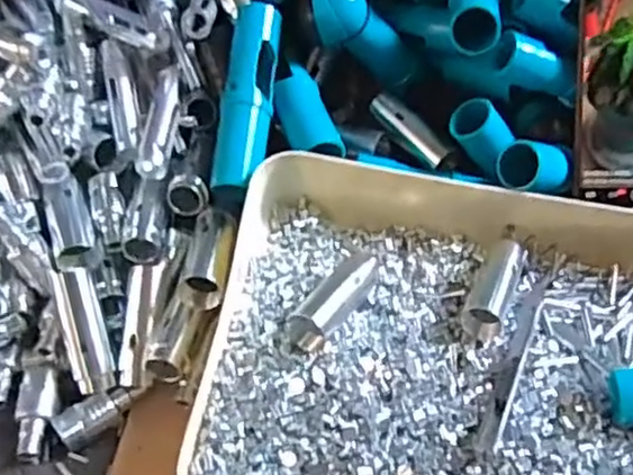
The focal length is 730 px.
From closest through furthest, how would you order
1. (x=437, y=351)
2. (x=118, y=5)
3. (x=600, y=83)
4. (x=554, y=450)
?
(x=554, y=450) → (x=437, y=351) → (x=600, y=83) → (x=118, y=5)

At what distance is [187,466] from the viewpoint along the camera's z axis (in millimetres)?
351

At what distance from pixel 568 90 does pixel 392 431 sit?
24.3cm

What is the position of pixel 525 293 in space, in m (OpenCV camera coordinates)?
(0.131, 0.035, 0.446)

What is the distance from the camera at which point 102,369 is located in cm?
42.1

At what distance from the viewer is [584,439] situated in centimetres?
36.2

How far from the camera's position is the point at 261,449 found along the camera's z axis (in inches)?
13.98

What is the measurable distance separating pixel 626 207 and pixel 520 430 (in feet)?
0.56

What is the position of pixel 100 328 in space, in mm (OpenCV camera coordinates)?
(-122, 52, 424)

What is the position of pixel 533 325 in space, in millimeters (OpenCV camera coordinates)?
(128, 52, 418)

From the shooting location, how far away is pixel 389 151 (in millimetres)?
498

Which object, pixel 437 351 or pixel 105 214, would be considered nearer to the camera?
pixel 437 351

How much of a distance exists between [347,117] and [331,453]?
0.26 m

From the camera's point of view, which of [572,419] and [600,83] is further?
[600,83]

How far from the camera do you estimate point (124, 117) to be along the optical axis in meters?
0.48

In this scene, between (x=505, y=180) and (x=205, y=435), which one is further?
(x=505, y=180)

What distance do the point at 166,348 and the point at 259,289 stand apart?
6.1 cm

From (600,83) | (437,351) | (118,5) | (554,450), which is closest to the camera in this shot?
(554,450)

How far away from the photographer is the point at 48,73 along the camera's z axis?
1.505 ft

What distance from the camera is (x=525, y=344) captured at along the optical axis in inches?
15.86

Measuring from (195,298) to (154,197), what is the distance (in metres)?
0.08

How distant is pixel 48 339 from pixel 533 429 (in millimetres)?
274

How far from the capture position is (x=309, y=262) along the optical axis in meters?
0.45
